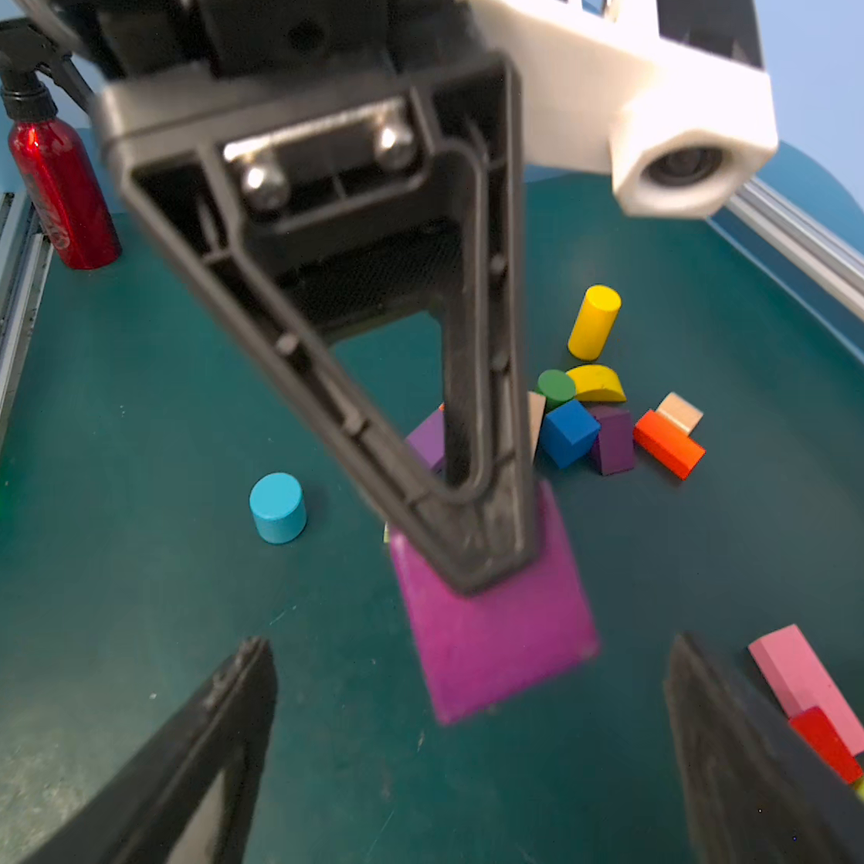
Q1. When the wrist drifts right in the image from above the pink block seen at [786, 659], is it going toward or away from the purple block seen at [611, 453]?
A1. away from

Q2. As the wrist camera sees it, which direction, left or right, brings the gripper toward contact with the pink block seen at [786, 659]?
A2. right

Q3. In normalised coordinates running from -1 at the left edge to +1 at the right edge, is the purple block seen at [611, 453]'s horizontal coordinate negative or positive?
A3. positive

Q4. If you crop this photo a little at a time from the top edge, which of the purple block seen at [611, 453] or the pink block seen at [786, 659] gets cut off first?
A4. the purple block

